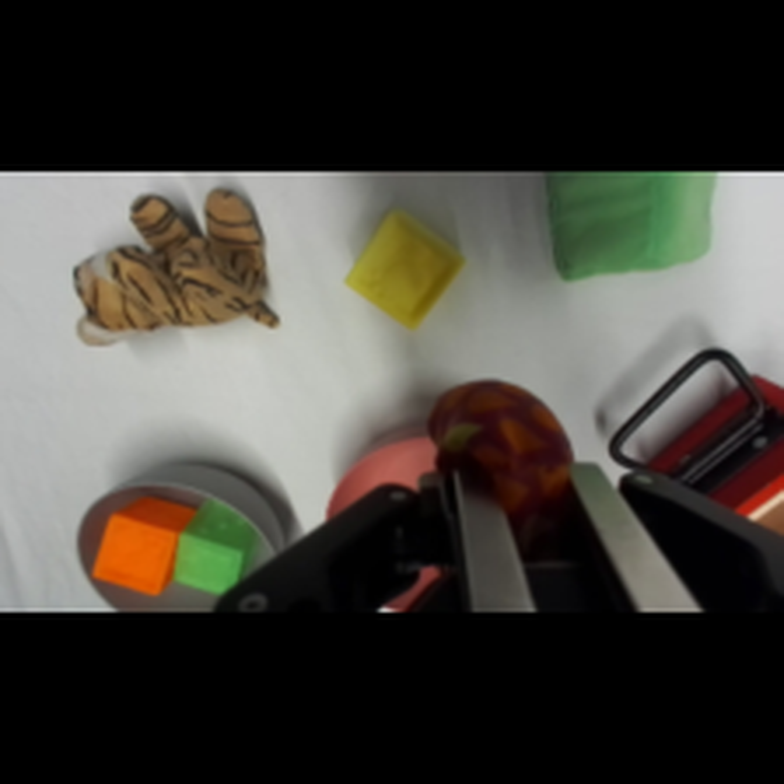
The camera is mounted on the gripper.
Input: The arm nudges the striped tiger toy directly toward the red ball. In which image direction does the striped tiger toy move, left or right?
Output: right
Input: If the green block at pixel x=631, y=218 were in the middle of the frame, which direction, left or right, would the camera turn to put the red ball there instead?
Output: left
Input: If the picture were reflected across its vertical centre line, is the green block at pixel x=631, y=218 then to the left or right of the striped tiger toy?
Output: left
Input: After mirroring the image top-to-bottom, which would appear higher, the green block at pixel x=631, y=218 or the red ball?
Output: the red ball
Input: If you faced the camera, which of your ears, right or left, would be farther from the grey bowl at pixel x=176, y=540?
Output: left
